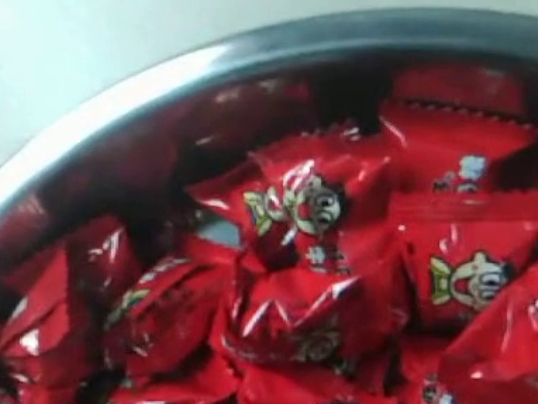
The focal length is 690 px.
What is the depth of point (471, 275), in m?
0.13
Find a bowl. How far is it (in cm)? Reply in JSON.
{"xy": [168, 127], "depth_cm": 14.1}
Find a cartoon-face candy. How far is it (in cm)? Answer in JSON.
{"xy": [475, 282], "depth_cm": 13.0}
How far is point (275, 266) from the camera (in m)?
0.15
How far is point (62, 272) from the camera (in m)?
0.15
